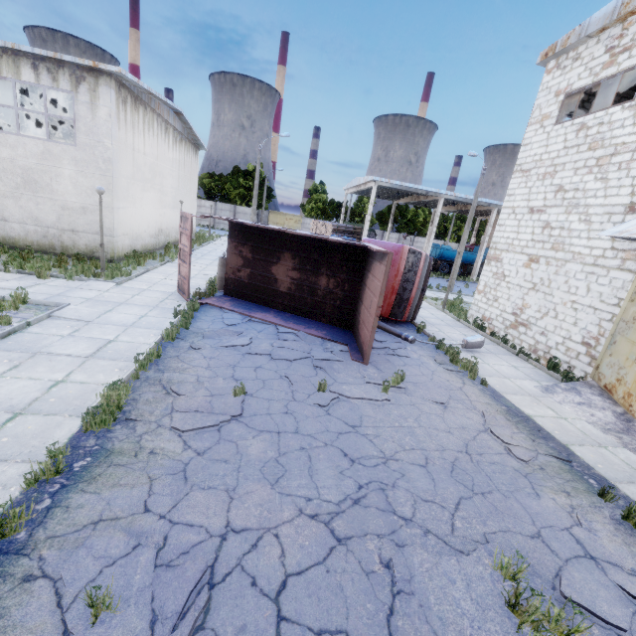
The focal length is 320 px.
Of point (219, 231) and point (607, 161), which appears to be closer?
point (607, 161)

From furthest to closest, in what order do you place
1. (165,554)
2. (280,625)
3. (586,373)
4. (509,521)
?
1. (586,373)
2. (509,521)
3. (165,554)
4. (280,625)

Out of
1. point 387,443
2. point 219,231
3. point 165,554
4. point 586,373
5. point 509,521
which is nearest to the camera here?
point 165,554

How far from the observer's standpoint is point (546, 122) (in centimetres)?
1245

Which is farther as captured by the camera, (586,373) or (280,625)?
(586,373)

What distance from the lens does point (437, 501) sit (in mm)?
4641

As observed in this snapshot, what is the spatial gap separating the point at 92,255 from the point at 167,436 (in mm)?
14082

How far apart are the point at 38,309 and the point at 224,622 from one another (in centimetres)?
959

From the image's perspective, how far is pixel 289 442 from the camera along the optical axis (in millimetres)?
5324

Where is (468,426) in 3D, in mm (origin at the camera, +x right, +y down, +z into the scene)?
(3170, 2291, 6695)

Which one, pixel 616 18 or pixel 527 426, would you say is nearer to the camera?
pixel 527 426

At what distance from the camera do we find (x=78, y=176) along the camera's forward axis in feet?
46.4

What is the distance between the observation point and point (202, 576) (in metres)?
3.16

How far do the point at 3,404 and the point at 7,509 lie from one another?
2.69 meters

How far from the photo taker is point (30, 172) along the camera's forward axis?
45.5 ft

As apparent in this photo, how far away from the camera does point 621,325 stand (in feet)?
29.2

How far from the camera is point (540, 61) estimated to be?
41.8ft

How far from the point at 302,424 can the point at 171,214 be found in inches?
873

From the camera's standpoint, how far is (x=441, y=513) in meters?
4.45

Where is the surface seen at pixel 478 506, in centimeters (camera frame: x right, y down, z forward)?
(236, 277, 468)

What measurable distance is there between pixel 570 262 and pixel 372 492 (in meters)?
10.8

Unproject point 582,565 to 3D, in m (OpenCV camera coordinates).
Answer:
(3.35, 3.14, 4.03)

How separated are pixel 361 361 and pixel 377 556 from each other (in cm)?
530
